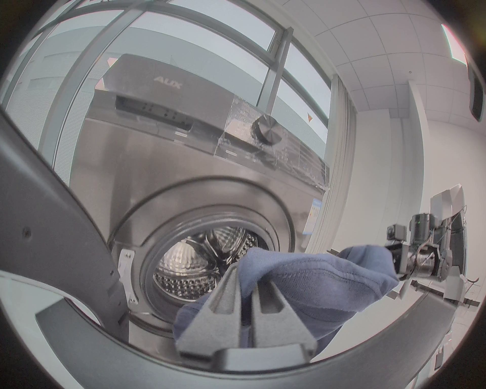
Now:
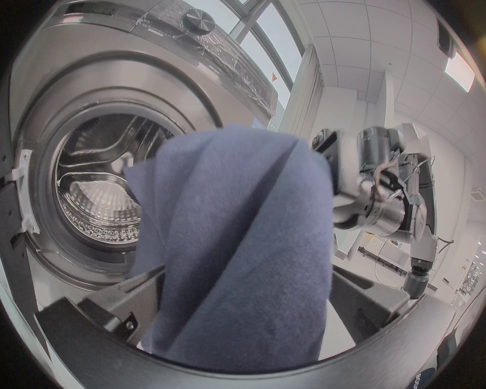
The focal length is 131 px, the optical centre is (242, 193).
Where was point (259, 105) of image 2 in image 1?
[316, 187]
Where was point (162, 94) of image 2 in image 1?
[248, 205]
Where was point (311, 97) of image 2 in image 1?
[347, 128]
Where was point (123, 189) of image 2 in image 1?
[193, 247]
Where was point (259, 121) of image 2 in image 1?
[317, 199]
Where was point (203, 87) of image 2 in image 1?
[278, 192]
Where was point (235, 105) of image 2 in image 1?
[299, 196]
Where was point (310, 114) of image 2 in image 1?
[349, 145]
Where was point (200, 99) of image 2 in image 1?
[275, 201]
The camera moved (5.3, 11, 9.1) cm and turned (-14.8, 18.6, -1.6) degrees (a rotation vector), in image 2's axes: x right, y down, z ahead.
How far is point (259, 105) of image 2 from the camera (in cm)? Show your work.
Same point in image 1: (316, 187)
Lens distortion: too large to triangulate
Depth by eye ≈ 28.5 cm
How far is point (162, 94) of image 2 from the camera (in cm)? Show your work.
Same point in image 1: (248, 205)
Lens distortion: too large to triangulate
Depth by eye ≈ 15.2 cm
